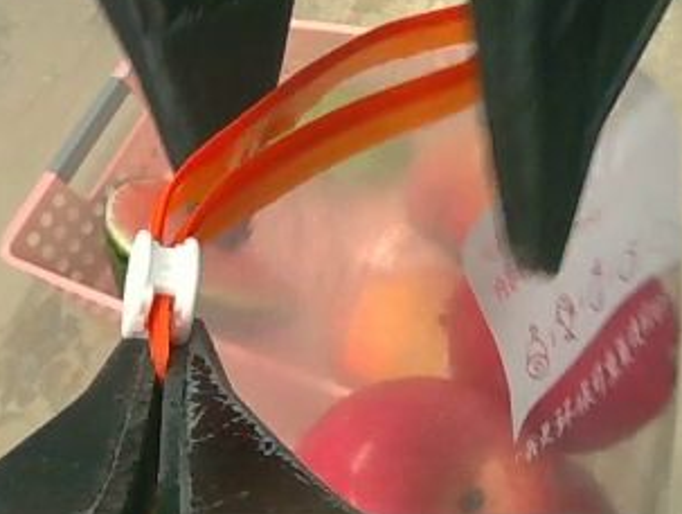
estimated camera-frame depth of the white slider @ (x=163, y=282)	12.6 centimeters
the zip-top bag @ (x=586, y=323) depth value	25.1 centimeters
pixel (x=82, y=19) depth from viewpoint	75.1 centimeters
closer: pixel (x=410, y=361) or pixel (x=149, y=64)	pixel (x=149, y=64)
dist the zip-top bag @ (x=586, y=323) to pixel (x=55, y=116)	54.8 centimeters
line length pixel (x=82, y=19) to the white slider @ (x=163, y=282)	69.3 centimeters
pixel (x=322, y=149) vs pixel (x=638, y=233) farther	pixel (x=638, y=233)
